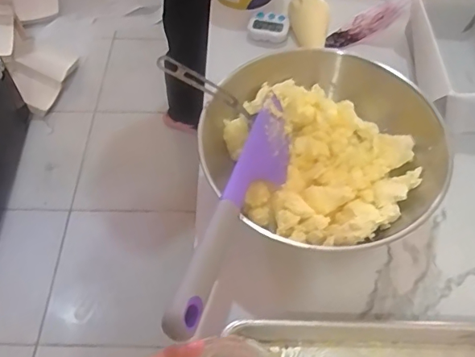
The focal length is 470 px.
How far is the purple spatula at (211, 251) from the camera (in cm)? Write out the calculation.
Opposite edges: (281, 106), (174, 341)
Real span ~ 25.5 cm
Apparent span = sqrt((281 - 174)**2 + (341 - 106)**2) = 258 px
Distance from the camera = focal length * real span / apparent span = 470 * 25.5 / 258 = 46.5 cm
